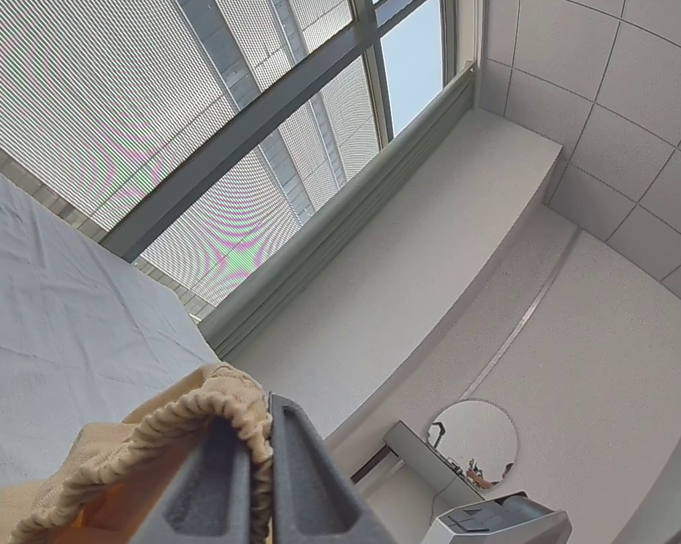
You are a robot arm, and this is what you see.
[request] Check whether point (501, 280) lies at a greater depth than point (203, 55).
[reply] Yes.
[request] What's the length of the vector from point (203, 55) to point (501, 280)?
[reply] About 2.76 m.
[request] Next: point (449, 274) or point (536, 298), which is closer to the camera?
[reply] Point (449, 274).
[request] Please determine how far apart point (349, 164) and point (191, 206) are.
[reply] About 1.14 m.
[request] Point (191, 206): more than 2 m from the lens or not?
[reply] No.
